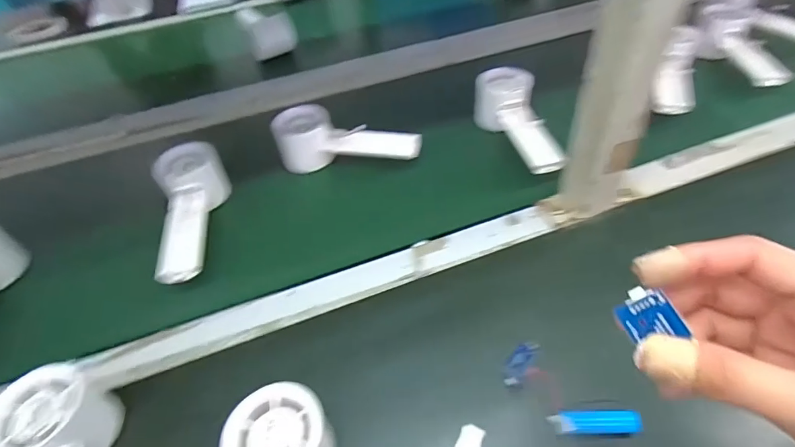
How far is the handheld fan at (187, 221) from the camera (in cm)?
44.8
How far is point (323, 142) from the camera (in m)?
0.48
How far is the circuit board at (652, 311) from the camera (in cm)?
19.2
